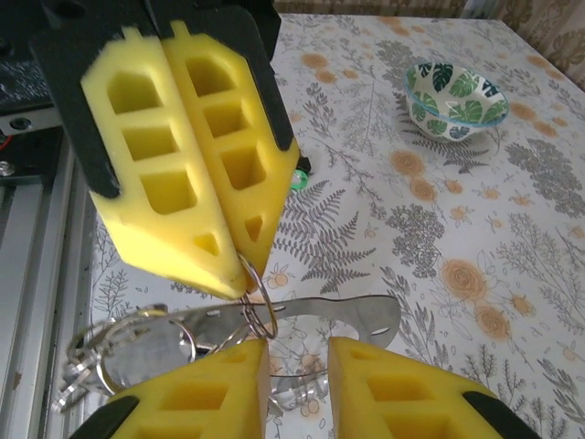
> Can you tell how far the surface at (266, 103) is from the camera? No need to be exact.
Roughly 9 centimeters
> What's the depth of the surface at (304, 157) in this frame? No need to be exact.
Roughly 38 centimeters
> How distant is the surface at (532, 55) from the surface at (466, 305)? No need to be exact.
Roughly 55 centimeters
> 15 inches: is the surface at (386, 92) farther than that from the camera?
Yes
